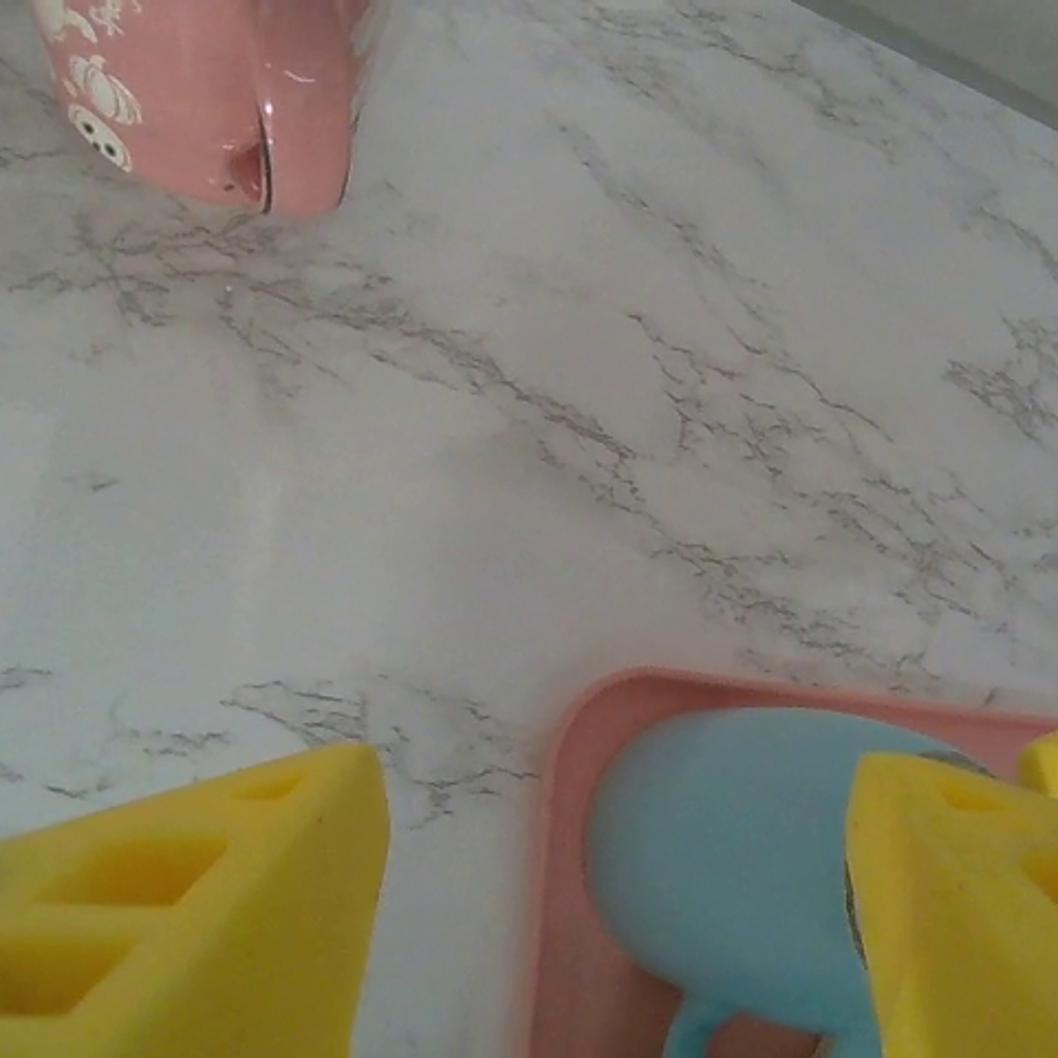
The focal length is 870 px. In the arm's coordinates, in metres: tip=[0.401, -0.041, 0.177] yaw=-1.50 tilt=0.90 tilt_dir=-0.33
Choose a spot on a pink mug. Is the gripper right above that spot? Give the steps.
Pink mug: pixel (221, 100)
Where the gripper would land: (359, 784)
Gap right in the image ≈ -0.058 m
Gap up in the image ≈ 0.160 m
Image right, in the arm's axes = (cos(yaw), sin(yaw)) = (cos(-1.50), sin(-1.50)) = (0.071, -0.997)
Image up, in the arm's axes = (-sin(yaw), cos(yaw)) = (0.997, 0.071)
Move = gap right × image right + gap up × image up = -0.058 × (0.071, -0.997) + 0.160 × (0.997, 0.071) = (0.155, 0.069) m
Target = tip + move = (0.401, -0.041) + (0.155, 0.069) = (0.556, 0.028) m
Distance to move = √(0.155² + 0.069²) = 0.170 m
Lined up (within 0.02 m)? 0.170 ≥ 0.02, so no
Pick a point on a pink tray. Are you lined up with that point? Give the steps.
Pink tray: pixel (598, 1008)
Where the gripper would land: (359, 784)
Gap right in the image ≈ 0.073 m
Gap up in the image ≈ -0.061 m
Image right, in the arm's axes = (cos(yaw), sin(yaw)) = (cos(-1.50), sin(-1.50)) = (0.071, -0.997)
Image up, in the arm's axes = (-sin(yaw), cos(yaw)) = (0.997, 0.071)
Move = gap right × image right + gap up × image up = 0.073 × (0.071, -0.997) + (-0.061) × (0.997, 0.071) = (-0.056, -0.077) m
Target = tip + move = (0.401, -0.041) + (-0.056, -0.077) = (0.345, -0.118) m
Distance to move = √((-0.056)² + (-0.077)²) = 0.095 m
Lined up (within 0.02 m)? 0.095 ≥ 0.02, so no
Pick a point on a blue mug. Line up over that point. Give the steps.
Blue mug: pixel (715, 827)
Where the gripper would land: (359, 784)
Gap right in the image ≈ 0.079 m
Gap up in the image ≈ -0.009 m
Image right, in the arm's axes = (cos(yaw), sin(yaw)) = (cos(-1.50), sin(-1.50)) = (0.071, -0.997)
Image up, in the arm's axes = (-sin(yaw), cos(yaw)) = (0.997, 0.071)
Move = gap right × image right + gap up × image up = 0.079 × (0.071, -0.997) + (-0.009) × (0.997, 0.071) = (-0.003, -0.079) m
Target = tip + move = (0.401, -0.041) + (-0.003, -0.079) = (0.398, -0.120) m
Distance to move = √((-0.003)² + (-0.079)²) = 0.079 m
Already lined up (within 0.02 m)? 0.079 ≥ 0.02, so no
